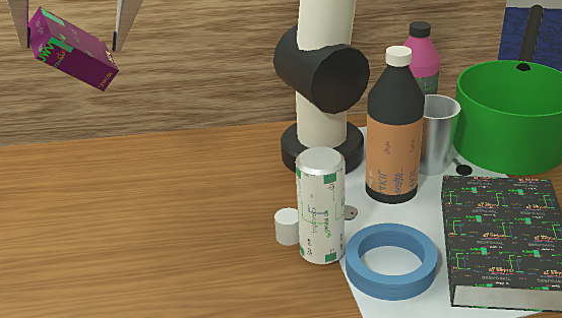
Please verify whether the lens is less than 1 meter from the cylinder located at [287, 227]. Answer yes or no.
yes
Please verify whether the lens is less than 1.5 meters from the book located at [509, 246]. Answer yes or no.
yes
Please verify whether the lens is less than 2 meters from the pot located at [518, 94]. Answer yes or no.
yes
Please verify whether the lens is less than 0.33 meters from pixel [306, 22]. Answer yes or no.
no
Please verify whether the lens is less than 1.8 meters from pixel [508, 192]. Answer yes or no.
yes
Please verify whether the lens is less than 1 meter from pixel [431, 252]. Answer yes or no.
yes
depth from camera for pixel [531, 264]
0.675 meters
